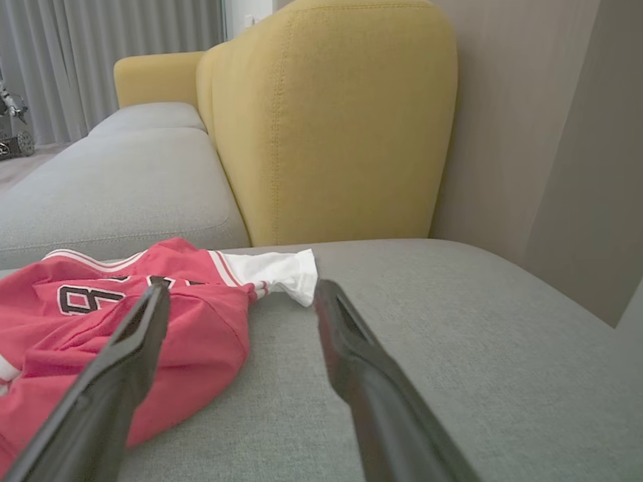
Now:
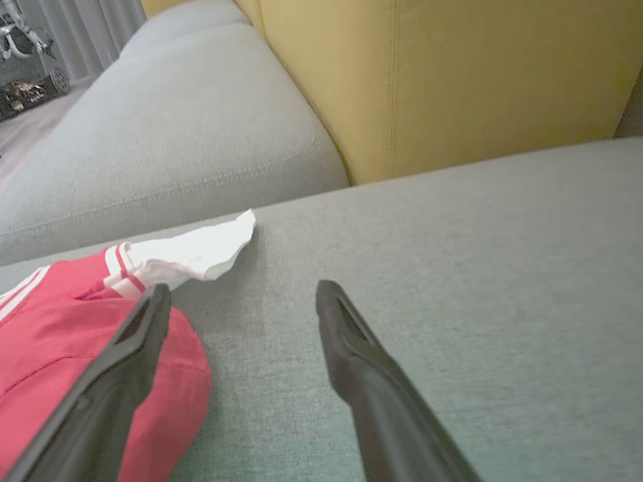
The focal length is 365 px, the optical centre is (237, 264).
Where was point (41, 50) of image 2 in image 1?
[13, 114]
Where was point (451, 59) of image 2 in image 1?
[309, 177]
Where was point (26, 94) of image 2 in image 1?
out of view
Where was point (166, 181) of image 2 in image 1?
[109, 231]
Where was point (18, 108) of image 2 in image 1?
out of view
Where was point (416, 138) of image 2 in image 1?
[290, 225]
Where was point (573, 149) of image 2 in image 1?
[375, 240]
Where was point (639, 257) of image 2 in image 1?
[370, 289]
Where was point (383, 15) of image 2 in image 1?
[269, 145]
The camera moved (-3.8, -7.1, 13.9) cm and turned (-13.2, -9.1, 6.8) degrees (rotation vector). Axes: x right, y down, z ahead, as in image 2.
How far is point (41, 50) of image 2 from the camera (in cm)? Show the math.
Same point in image 1: (13, 114)
Lens distortion: small
Corrected for the turn = (13, 114) rotated by (13.2, 9.1, -6.8) degrees = (45, 50)
Parallax in x = 45 − 41 = 4 px, too small to triangulate
Depth ≈ 273.9 cm
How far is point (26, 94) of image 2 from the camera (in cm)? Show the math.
Same point in image 1: out of view, so can't triangulate
Depth ≈ 275.6 cm
